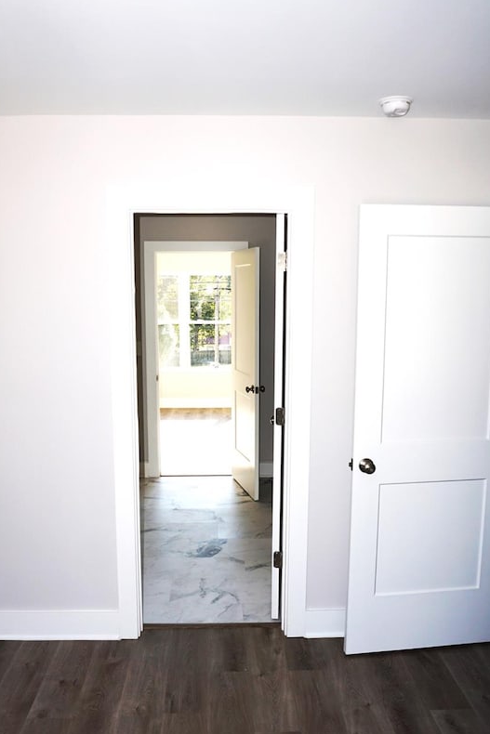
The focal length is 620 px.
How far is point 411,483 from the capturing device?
291 centimetres

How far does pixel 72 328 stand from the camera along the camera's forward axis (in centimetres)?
291

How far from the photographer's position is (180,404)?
30.5 ft

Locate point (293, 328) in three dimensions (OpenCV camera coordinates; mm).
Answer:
(226, -180, 2941)

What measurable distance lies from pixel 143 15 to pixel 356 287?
153 cm

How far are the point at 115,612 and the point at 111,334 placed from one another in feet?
4.53

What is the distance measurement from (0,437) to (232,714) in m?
1.63

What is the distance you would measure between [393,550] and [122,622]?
1.38 m

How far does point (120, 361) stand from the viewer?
2.92 metres

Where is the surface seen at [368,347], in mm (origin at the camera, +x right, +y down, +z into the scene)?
(551, -84, 2807)

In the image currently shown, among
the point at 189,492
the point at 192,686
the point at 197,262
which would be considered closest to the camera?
the point at 192,686

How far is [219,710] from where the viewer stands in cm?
256

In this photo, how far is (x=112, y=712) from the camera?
2.53 m

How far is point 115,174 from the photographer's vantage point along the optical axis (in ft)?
9.27

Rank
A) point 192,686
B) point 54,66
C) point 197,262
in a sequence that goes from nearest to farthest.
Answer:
point 54,66, point 192,686, point 197,262

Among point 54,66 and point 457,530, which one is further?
point 457,530

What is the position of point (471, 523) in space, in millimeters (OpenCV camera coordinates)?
(1081, 748, 2990)

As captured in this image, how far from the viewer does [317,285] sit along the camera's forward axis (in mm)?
2925

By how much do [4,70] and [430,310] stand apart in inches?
77.2

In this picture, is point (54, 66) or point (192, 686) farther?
point (192, 686)

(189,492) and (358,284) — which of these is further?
(189,492)

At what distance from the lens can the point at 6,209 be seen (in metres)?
2.83

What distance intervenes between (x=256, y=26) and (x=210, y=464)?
192 inches
